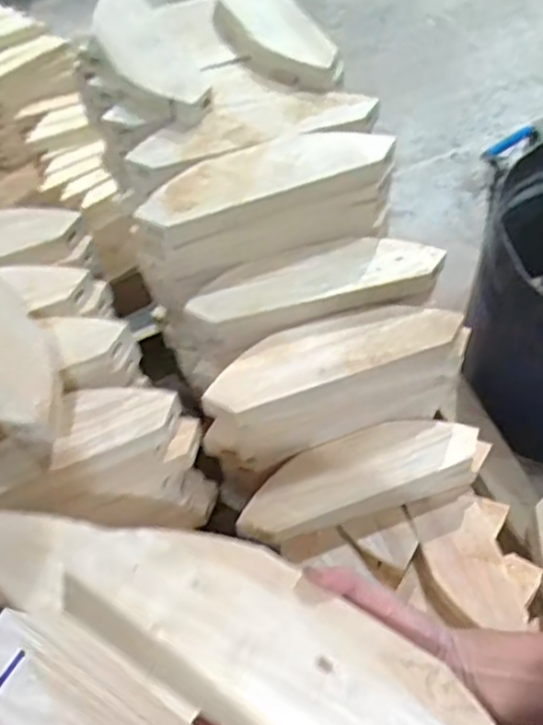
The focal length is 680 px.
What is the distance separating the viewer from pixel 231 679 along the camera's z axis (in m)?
0.361

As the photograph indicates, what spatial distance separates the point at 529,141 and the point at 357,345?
786 millimetres

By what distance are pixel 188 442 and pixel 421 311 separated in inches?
13.02

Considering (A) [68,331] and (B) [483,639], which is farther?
(A) [68,331]

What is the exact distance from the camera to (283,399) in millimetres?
801

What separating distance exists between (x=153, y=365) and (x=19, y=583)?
3.109 feet

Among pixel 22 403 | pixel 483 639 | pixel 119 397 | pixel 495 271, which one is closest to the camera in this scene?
pixel 483 639

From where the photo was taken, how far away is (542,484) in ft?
4.351

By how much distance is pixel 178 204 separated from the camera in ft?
2.671

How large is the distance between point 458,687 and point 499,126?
74.19 inches

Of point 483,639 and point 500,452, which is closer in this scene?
point 483,639

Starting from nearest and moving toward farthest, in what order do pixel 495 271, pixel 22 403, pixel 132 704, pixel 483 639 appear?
pixel 132 704 → pixel 483 639 → pixel 22 403 → pixel 495 271

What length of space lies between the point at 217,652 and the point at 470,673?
0.498ft

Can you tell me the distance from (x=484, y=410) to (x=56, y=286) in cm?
86.2

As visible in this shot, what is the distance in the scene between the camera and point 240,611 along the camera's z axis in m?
0.378

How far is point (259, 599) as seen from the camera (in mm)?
380

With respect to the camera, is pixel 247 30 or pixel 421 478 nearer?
pixel 421 478

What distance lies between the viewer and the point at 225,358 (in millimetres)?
880

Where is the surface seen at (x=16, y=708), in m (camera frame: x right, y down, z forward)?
(-0.113, 0.152, 0.289)

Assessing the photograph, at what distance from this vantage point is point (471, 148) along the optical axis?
6.323ft

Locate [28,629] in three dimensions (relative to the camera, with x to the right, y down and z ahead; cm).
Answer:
(-11.9, 13.0, 32.3)

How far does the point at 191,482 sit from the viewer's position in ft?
2.770

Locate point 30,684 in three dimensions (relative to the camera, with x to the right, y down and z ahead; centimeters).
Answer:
(-10.6, 14.2, 29.0)
